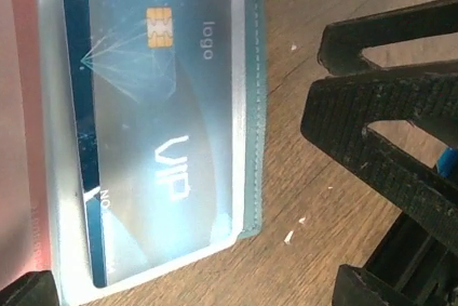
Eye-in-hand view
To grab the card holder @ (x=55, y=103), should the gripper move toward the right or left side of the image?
left

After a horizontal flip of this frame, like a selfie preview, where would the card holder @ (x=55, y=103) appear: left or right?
right

